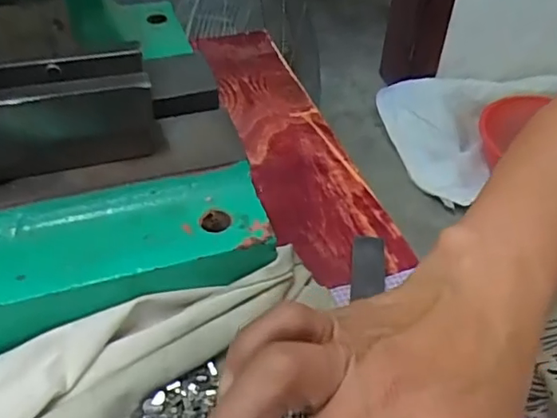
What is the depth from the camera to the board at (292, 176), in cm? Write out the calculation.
Opposite edges: (222, 37), (389, 285)
Real size across the view ≈ 21.6 cm
Size in the image = √((389 − 222)² + (285 − 37)²) = 299 px
Focal length ≈ 560 px
Distance = focal length × real size ÷ size in the image = 560 × 21.6 ÷ 299 = 40.5 cm
